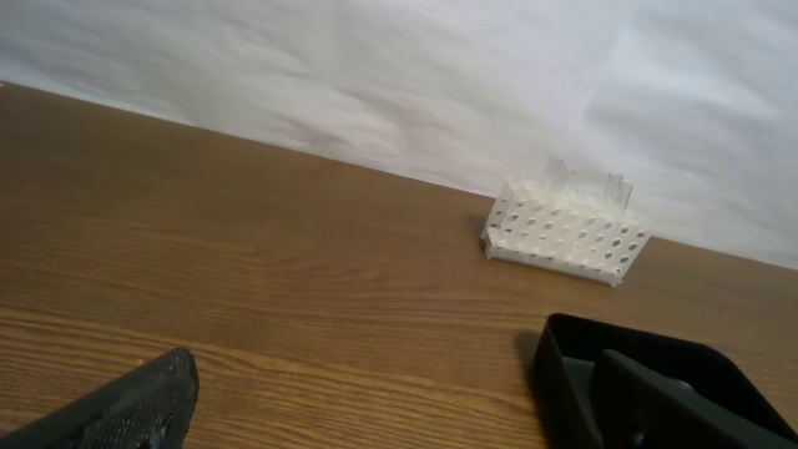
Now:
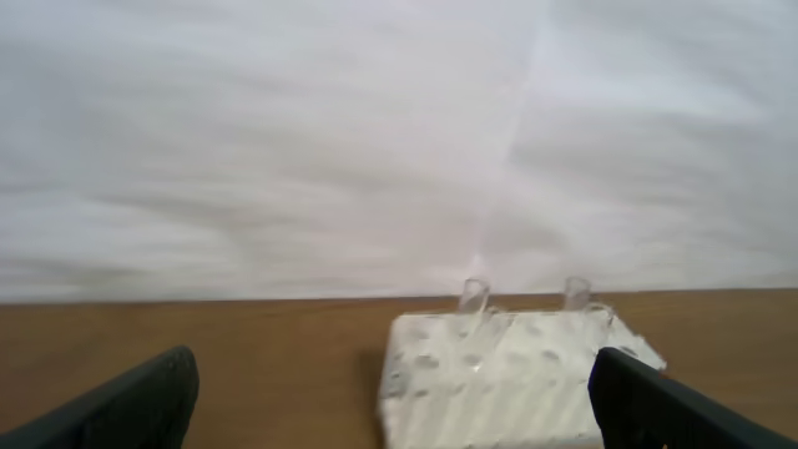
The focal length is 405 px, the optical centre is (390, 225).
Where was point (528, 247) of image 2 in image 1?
[587, 179]
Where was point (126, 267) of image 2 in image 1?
[339, 137]
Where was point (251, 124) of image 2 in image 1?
[436, 60]
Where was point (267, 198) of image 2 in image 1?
[431, 109]
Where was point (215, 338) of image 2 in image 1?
[383, 188]
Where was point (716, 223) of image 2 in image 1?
[734, 193]
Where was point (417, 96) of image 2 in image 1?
[536, 59]
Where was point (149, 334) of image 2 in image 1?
[347, 177]
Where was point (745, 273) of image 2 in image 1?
[755, 242]
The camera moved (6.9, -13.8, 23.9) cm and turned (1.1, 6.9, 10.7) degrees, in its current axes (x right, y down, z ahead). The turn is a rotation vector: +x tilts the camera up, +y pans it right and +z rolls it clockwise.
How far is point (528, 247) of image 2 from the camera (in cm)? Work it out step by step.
Match in image 1: (587, 179)
Lens distortion: small
Without the rotation = (587, 179) rotated by (-1.1, -6.9, -10.7) degrees = (519, 159)
Disparity in y = 159 - 247 = -88 px
Pixels from centre = 159 - 225 = -66 px
Depth = (focal length * move down - pixels from centre * move ahead) / disparity = (405 * (-13.8) - (-66) * 23.9) / (-88) = (-5589 - (-1577.4)) / (-88) = -4011.6 / (-88) = 45.6 cm
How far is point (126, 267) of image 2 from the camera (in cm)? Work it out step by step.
Match in image 1: (339, 137)
Lens distortion: small
Without the rotation = (339, 137) rotated by (-1.1, -6.9, -10.7) degrees = (274, 159)
Disparity in x = 274 - 126 = 148 px
Pixels from centre = 274 - 390 = -116 px
Depth = (focal length * move right - pixels from centre * move ahead) / disparity = (405 * 6.9 - (-116) * 23.9) / 148 = (2794.5 - (-2772.4)) / 148 = 5566.9 / 148 = 37.6 cm
